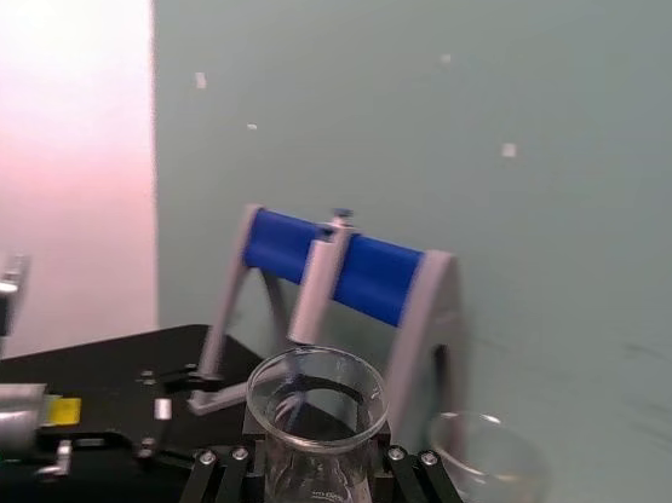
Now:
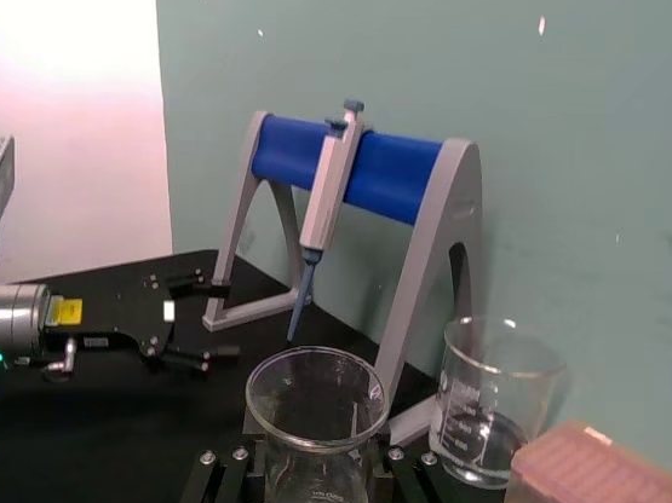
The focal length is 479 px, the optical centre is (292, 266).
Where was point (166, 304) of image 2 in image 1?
[161, 401]
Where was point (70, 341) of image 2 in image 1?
[66, 442]
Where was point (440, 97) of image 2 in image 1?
[421, 201]
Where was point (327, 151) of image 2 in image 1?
[317, 253]
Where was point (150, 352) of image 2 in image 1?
[145, 454]
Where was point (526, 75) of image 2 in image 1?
[498, 190]
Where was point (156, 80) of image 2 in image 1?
[150, 158]
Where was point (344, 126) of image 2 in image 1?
[334, 231]
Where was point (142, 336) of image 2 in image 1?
[136, 436]
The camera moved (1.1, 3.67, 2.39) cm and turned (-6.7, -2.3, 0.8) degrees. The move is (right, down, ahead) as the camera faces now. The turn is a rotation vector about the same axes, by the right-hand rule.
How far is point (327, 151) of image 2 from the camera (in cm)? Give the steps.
Match in image 1: (317, 253)
Lens distortion: small
Corrected for the turn = (317, 253) rotated by (6.7, 2.3, -0.8) degrees = (336, 196)
Parallax in y = 196 - 151 = 45 px
Pixels from centre = 196 - 266 = -70 px
Depth = (focal length * move down - pixels from centre * move ahead) / parallax = (479 * 3.67 - (-70) * 2.39) / 45 = (1757.93 - (-167.3)) / 45 = 1925.23 / 45 = 42.8 cm
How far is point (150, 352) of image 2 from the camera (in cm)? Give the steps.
Match in image 1: (145, 454)
Lens distortion: small
Corrected for the turn = (145, 454) rotated by (6.7, 2.3, -0.8) degrees = (173, 392)
Parallax in y = 392 - 352 = 40 px
Pixels from centre = 392 - 266 = 126 px
Depth = (focal length * move down - pixels from centre * move ahead) / parallax = (479 * 3.67 - 126 * 2.39) / 40 = (1757.93 - 301.14) / 40 = 1456.79 / 40 = 36.4 cm
